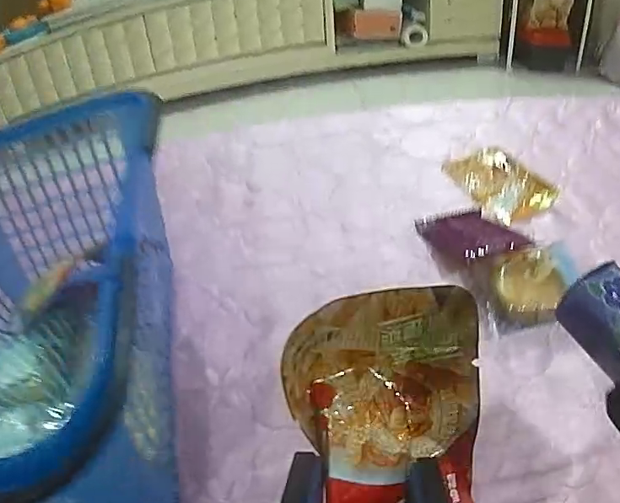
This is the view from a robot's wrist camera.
As far as I can tell, the spot at (74, 126) is 0.315 meters from the camera.
Looking through the camera, the spot at (56, 292) is about 0.293 meters away.
Looking through the camera, the spot at (250, 13) is about 1.461 meters away.
In camera coordinates, the spot at (549, 88) has a depth of 1.546 meters.
distance from the spot at (549, 88) to the spot at (56, 292) is roughly 1.673 meters
Along the camera's viewing axis, the spot at (116, 430) is 0.143 meters out.
The spot at (263, 357) and the spot at (74, 126) sit about 0.199 meters from each other.
